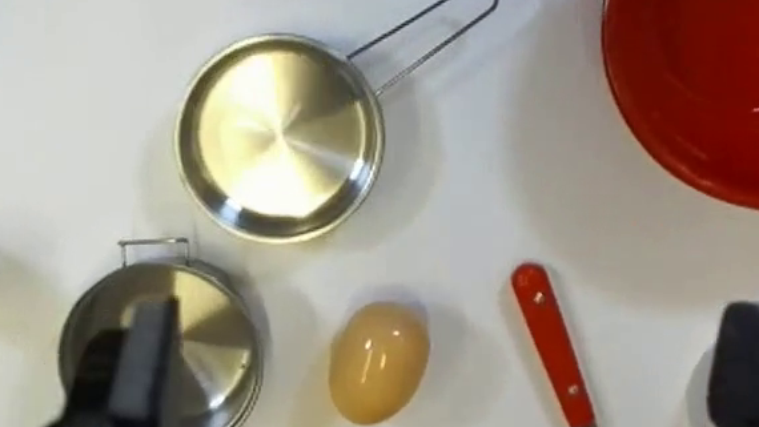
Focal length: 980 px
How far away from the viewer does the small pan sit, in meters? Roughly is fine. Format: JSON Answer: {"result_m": 0.49}
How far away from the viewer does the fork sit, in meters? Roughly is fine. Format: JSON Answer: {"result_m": 0.49}
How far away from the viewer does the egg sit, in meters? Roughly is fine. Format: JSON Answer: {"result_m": 0.49}
